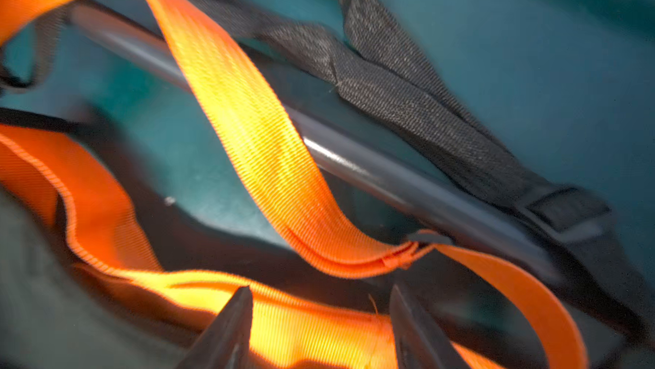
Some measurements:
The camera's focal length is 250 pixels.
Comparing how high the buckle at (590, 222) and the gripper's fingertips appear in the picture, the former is higher.
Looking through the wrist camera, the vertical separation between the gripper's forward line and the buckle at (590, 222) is 3.1 cm up.
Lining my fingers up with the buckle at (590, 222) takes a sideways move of 9.5 cm right.
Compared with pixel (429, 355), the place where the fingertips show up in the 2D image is higher.
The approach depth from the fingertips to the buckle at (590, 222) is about 1.0 cm.
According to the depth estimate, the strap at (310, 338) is 10.9 cm from the camera.
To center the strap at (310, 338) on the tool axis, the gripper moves 0.6 cm left and 2.5 cm down.
